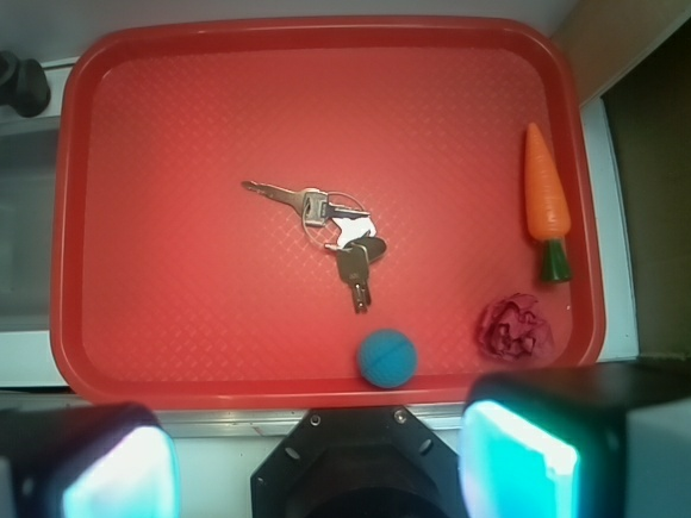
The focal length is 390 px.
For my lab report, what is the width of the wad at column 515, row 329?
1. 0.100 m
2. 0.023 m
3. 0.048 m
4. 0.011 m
3.

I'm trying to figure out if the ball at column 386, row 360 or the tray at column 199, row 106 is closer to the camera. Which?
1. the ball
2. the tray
1.

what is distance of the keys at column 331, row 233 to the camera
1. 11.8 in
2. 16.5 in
1.

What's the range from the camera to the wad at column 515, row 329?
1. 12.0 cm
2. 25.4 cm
2.

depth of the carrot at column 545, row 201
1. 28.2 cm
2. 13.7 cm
1.

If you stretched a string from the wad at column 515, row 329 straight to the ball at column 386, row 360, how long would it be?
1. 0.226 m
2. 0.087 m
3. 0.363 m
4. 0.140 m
2.

